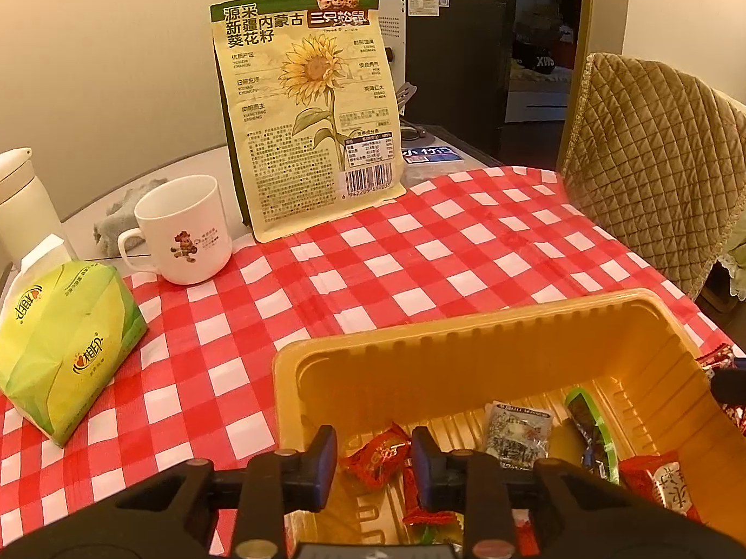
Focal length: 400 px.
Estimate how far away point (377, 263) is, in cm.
37.1
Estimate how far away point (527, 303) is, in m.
0.336
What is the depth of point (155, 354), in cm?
29.9
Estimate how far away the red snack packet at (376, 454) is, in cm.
23.4
